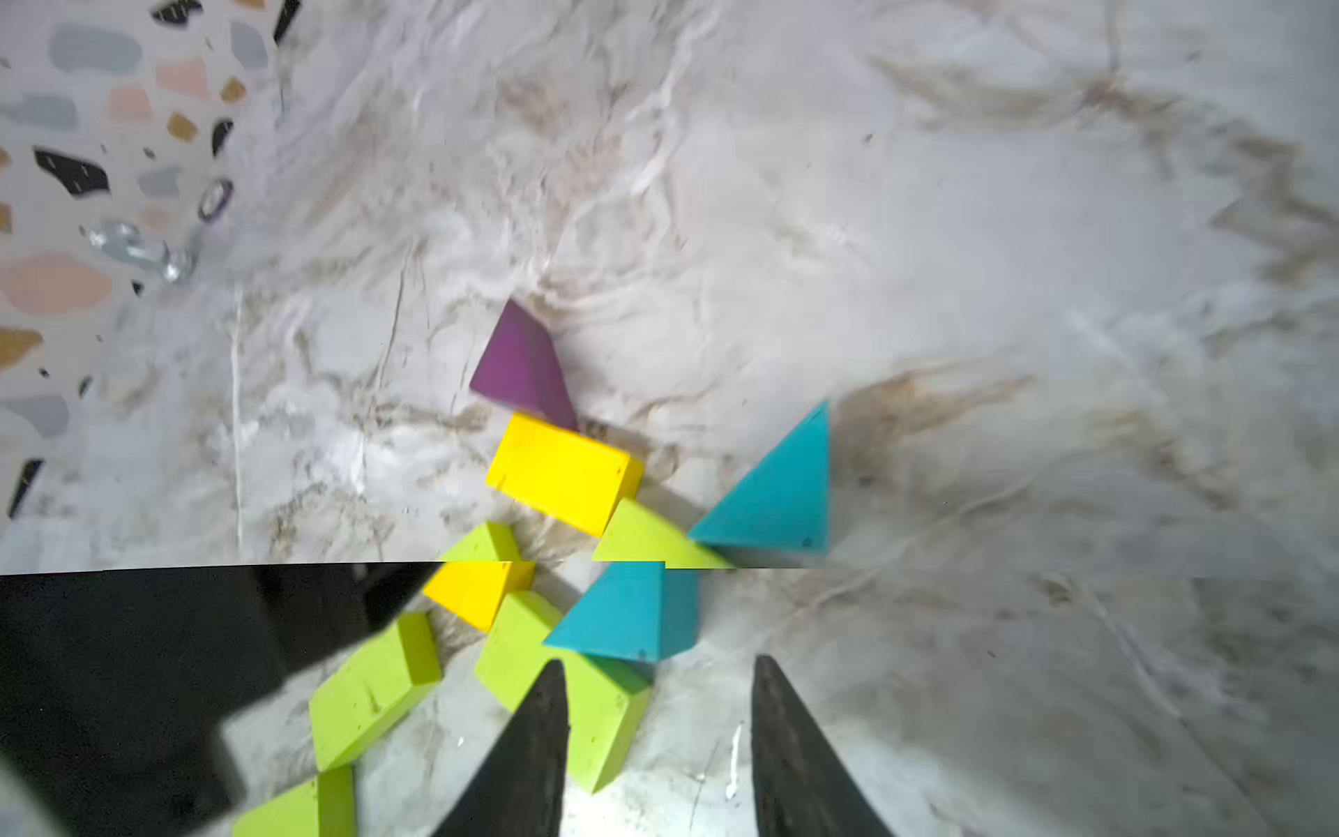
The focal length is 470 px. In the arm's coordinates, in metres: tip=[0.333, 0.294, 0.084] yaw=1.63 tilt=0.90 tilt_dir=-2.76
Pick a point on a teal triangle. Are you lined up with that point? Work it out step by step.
Teal triangle: at (623, 608)
Spot straight below the gripper: (738, 658)
Gap right in the picture ≈ -0.030 m
Gap up in the picture ≈ 0.014 m
Picture right, in the arm's axes = (cos(yaw), sin(yaw)) = (cos(1.63), sin(1.63)) = (-0.059, 0.998)
Picture up, in the arm's axes = (-sin(yaw), cos(yaw)) = (-0.998, -0.059)
Move = gap right × picture right + gap up × picture up = -0.030 × (-0.059, 0.998) + 0.014 × (-0.998, -0.059) = (-0.012, -0.031) m
New position = tip + move = (0.333, 0.294) + (-0.012, -0.031) = (0.321, 0.263) m
Distance to move = √((-0.012)² + (-0.031)²) = 0.033 m
Lined up (within 0.02 m)? 0.033 ≥ 0.02, so no
